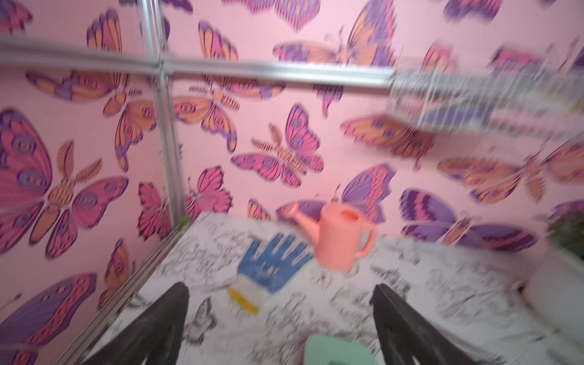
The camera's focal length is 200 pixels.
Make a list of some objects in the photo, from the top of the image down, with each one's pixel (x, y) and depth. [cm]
pink watering can: [335, 238]; 44.1 cm
blue gardening glove: [259, 278]; 43.2 cm

